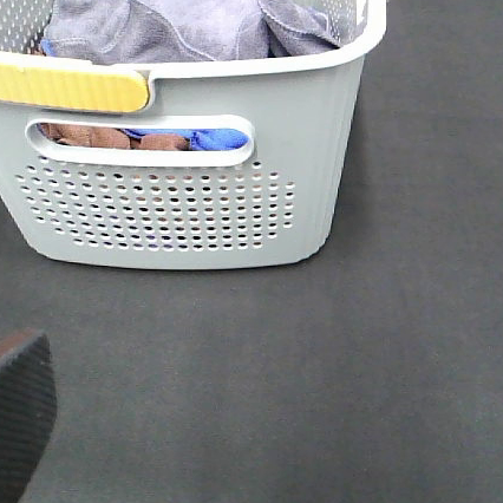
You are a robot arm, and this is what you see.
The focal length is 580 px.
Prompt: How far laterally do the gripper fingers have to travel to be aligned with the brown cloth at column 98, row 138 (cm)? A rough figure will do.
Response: 13 centimetres to the left

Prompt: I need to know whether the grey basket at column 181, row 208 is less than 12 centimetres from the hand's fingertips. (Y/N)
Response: N

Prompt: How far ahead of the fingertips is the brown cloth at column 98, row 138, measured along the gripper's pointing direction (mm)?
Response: Around 324 millimetres

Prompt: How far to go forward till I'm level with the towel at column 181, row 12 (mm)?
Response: Around 429 millimetres

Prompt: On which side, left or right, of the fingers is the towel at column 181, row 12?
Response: Left

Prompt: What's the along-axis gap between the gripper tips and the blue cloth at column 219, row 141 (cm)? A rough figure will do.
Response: Around 32 centimetres

